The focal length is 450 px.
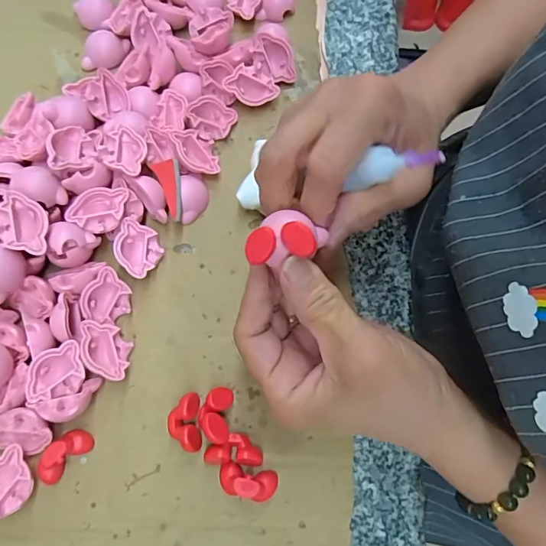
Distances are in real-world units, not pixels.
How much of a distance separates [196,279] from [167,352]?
49 millimetres

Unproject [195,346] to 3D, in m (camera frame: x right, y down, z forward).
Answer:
(-0.047, 0.045, 0.275)

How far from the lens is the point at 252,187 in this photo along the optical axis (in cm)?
28.7

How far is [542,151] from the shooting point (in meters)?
0.209

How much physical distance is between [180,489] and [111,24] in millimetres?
322

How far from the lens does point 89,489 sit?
0.250 m

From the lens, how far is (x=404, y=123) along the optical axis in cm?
21.7

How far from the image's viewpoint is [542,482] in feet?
0.691

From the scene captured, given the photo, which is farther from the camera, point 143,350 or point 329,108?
point 143,350

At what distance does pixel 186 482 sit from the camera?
0.828 ft

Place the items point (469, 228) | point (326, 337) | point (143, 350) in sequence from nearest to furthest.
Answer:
point (326, 337)
point (469, 228)
point (143, 350)

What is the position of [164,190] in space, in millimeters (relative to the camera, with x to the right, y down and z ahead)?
(-69, -52, 287)

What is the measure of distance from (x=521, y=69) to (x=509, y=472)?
0.196 metres

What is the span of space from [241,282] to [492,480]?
0.171 meters

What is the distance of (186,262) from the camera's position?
0.956 feet

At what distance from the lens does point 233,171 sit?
1.025 feet

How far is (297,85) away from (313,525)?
28.9 cm

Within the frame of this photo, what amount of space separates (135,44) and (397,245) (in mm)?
236

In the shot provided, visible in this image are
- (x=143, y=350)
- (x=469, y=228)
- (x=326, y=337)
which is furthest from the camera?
(x=143, y=350)

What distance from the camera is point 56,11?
34.8 cm

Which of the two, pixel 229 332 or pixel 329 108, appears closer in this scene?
pixel 329 108

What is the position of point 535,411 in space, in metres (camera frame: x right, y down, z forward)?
(0.109, 0.057, 0.187)
